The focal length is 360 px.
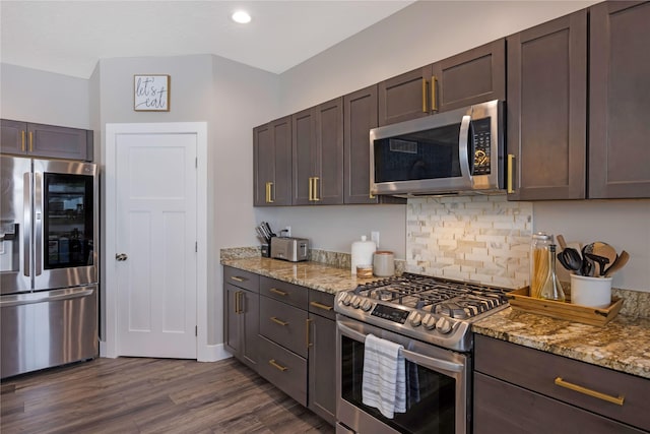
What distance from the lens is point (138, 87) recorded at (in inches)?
133

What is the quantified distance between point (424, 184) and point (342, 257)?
1.25 metres

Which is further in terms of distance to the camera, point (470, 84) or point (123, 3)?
point (123, 3)

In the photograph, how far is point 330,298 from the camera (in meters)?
2.16

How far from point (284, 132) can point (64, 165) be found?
1912mm

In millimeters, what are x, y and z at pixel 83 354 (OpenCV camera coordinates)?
(-2159, 1227, 3262)

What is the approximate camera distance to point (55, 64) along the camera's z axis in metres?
3.49

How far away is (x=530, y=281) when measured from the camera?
176 centimetres

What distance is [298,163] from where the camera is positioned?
3023mm

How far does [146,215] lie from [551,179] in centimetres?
321

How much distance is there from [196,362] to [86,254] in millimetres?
1382

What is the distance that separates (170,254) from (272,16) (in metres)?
2.22

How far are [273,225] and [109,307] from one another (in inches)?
67.1

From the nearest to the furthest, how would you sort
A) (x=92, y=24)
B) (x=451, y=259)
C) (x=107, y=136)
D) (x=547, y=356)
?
1. (x=547, y=356)
2. (x=451, y=259)
3. (x=92, y=24)
4. (x=107, y=136)

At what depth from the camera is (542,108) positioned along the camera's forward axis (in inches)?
62.7

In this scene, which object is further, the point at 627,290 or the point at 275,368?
the point at 275,368

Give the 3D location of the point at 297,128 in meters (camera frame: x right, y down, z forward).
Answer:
(-0.23, -0.73, 3.01)

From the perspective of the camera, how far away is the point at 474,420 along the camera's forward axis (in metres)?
1.48

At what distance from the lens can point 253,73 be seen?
11.9ft

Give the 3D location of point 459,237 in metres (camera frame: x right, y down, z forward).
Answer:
(0.83, 0.13, 2.25)

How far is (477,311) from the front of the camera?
161cm

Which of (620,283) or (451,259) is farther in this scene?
(451,259)

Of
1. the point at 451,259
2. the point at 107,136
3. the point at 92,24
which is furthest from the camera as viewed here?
the point at 107,136
